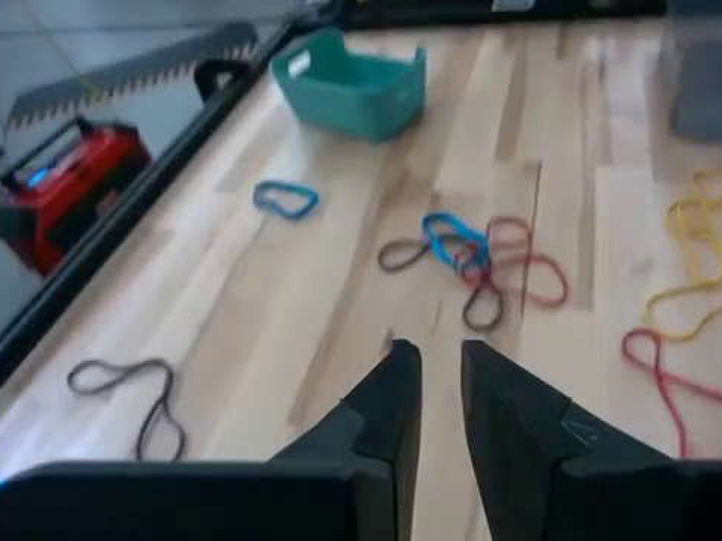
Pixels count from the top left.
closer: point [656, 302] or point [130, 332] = point [656, 302]
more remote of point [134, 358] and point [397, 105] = point [397, 105]
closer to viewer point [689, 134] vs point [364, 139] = point [689, 134]
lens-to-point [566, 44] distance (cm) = 54.0
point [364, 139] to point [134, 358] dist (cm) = 28.7
